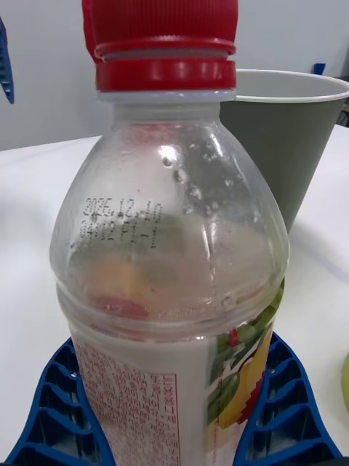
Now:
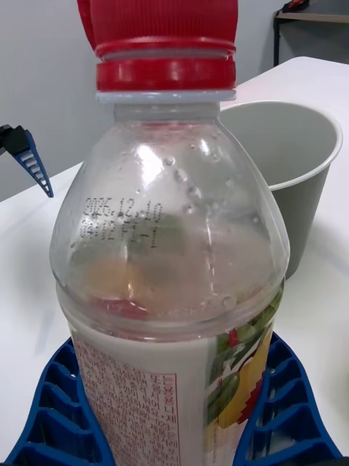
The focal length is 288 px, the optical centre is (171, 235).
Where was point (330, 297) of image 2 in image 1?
[311, 287]
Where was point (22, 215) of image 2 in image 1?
out of view
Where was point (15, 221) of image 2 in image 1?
out of view
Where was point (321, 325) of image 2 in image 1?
[303, 312]
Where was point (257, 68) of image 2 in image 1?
hidden
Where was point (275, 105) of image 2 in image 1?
[276, 76]
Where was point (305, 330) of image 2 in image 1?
[285, 316]
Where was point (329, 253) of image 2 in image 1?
[308, 248]
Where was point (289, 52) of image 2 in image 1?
hidden
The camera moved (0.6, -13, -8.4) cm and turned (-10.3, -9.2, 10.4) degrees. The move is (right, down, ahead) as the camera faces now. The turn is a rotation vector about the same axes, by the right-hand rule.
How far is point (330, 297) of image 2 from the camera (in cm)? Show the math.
In image 1: (311, 287)
Lens distortion: small
Without the rotation = (311, 287) rotated by (10.3, 9.2, -10.4) degrees = (375, 205)
Shift in y = 205 - 297 = -92 px
Pixels from centre = 205 - 235 = -30 px
Depth = (focal length × move down - pixels from centre × move ahead) / shift = (288 × (-13) - (-30) × (-8.4)) / (-92) = (-3744 - 252) / (-92) = -3996 / (-92) = 43.4 cm
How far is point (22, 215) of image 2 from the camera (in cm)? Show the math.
In image 1: out of view, so can't triangulate
Depth ≈ 76.2 cm
